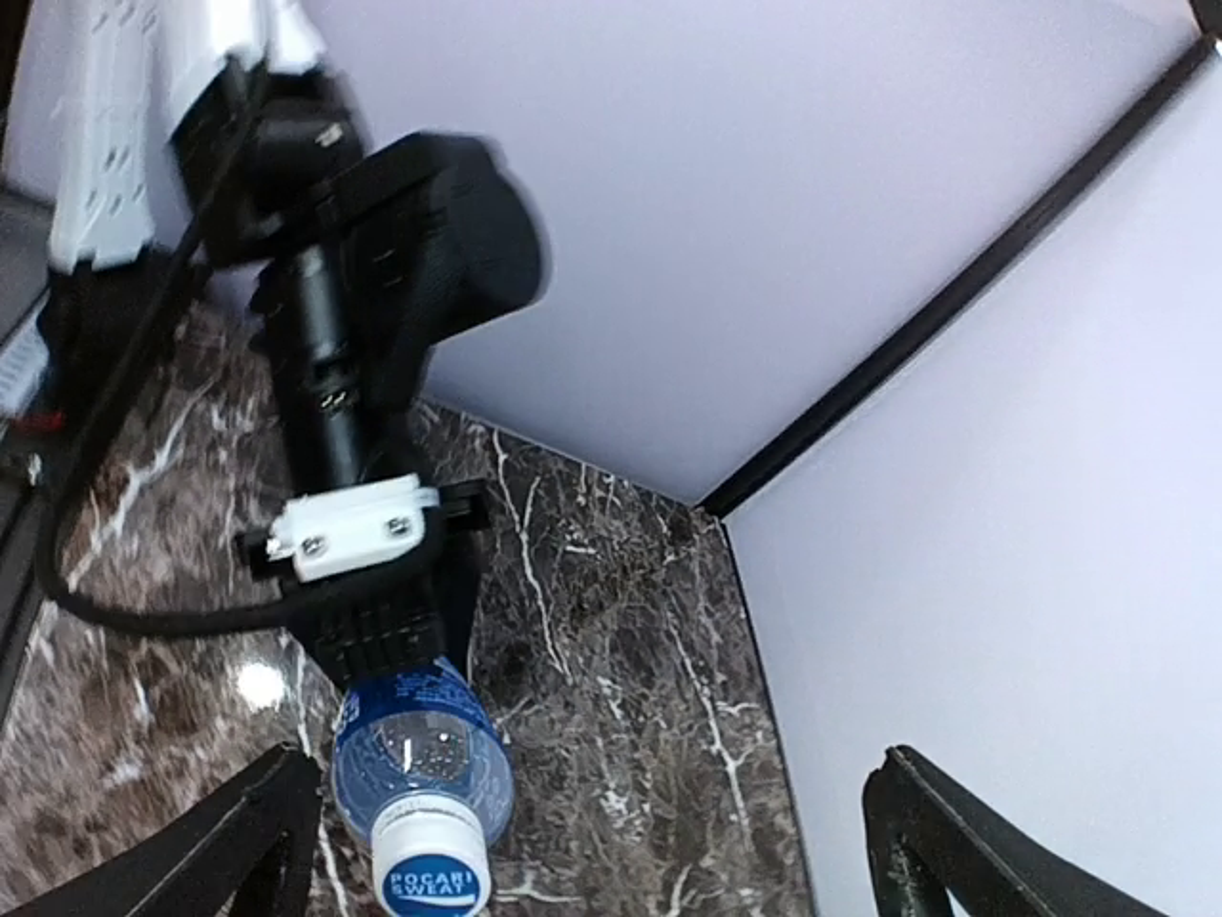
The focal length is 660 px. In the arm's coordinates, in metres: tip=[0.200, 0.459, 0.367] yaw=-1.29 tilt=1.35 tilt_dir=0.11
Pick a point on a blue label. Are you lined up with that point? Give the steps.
Blue label: at (426, 887)
Spot straight below the gripper: (407, 863)
Gap right in the image ≈ 0.007 m
Gap up in the image ≈ -0.005 m
Image right, in the arm's axes = (cos(yaw), sin(yaw)) = (cos(-1.29), sin(-1.29)) = (0.277, -0.961)
Image up, in the arm's axes = (-sin(yaw), cos(yaw)) = (0.961, 0.277)
Move = gap right * image right + gap up * image up = 0.007 * (0.277, -0.961) + (-0.005) * (0.961, 0.277) = (-0.003, -0.008) m
Target = tip + move = (0.200, 0.459) + (-0.003, -0.008) = (0.197, 0.451) m
Length of the move = sqrt((-0.003)^2 + (-0.008)^2) = 0.009 m
Lined up (within 0.02 m)? 0.009 < 0.02, so yes
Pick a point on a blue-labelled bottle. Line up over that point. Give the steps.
Blue-labelled bottle: at (422, 778)
Spot straight below the gripper: (407, 863)
Gap right in the image ≈ 0.006 m
Gap up in the image ≈ 0.027 m
Image right, in the arm's axes = (cos(yaw), sin(yaw)) = (cos(-1.29), sin(-1.29)) = (0.277, -0.961)
Image up, in the arm's axes = (-sin(yaw), cos(yaw)) = (0.961, 0.277)
Move = gap right * image right + gap up * image up = 0.006 * (0.277, -0.961) + 0.027 * (0.961, 0.277) = (0.028, 0.002) m
Target = tip + move = (0.200, 0.459) + (0.028, 0.002) = (0.228, 0.461) m
Length of the move = sqrt(0.028^2 + 0.002^2) = 0.028 m
Lined up before the move (within 0.02 m)? 0.028 >= 0.02, so no
